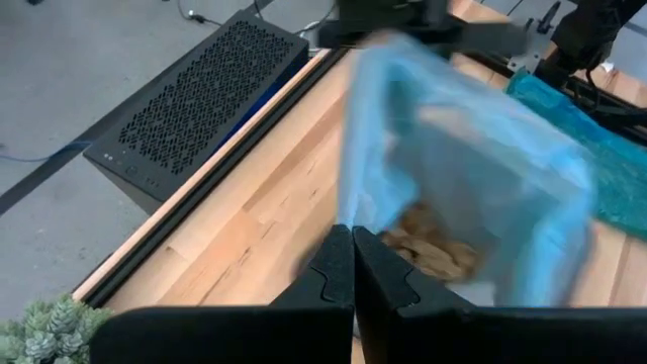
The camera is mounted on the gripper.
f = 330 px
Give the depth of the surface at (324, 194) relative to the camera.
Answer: roughly 51.9 cm
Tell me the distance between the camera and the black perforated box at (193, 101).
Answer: roughly 81.0 cm
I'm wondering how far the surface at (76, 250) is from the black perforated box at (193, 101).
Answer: roughly 79.5 cm
